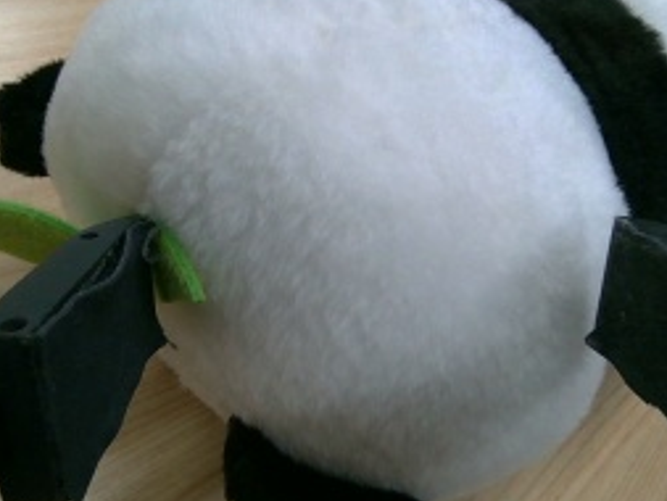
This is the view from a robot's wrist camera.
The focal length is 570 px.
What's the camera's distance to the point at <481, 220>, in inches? 4.3 inches
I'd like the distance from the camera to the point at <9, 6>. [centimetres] 23.4 centimetres
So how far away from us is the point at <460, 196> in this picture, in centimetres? 10.9 centimetres
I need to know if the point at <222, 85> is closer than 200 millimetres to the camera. yes
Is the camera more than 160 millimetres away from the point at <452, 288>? no
